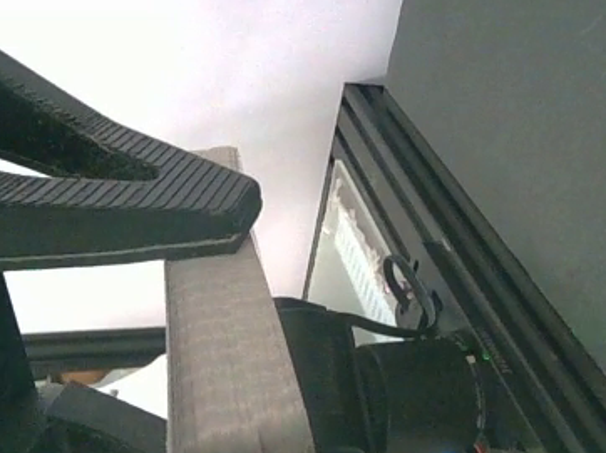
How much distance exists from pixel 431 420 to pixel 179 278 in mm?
254

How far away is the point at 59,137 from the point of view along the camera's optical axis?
11.5cm

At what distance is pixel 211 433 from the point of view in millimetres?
66

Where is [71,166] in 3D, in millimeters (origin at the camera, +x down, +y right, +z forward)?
(-10, -40, 116)

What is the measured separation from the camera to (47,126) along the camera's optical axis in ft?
0.381

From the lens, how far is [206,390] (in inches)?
2.79

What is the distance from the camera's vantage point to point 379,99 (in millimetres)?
540

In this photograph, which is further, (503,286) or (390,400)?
(503,286)

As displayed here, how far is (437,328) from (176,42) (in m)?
0.311

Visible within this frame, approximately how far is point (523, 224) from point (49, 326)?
20.55 inches

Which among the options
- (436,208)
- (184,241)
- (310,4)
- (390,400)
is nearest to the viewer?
(184,241)

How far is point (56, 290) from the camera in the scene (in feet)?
2.140

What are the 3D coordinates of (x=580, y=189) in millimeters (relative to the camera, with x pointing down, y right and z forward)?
(-16, 121, 281)

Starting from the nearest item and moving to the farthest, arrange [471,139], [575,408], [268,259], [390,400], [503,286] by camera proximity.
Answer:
[575,408] < [390,400] < [503,286] < [471,139] < [268,259]

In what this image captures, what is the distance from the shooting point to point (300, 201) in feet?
2.141

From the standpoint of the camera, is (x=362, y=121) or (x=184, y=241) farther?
(x=362, y=121)

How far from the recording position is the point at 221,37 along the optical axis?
1.762ft

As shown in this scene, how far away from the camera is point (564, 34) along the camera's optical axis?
0.960 feet

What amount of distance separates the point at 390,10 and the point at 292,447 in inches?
20.76

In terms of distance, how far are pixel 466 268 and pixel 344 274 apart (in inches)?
8.60

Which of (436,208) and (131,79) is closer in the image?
(436,208)

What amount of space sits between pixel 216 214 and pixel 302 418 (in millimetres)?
35

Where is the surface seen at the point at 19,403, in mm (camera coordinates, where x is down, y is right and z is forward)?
(42, -67, 156)
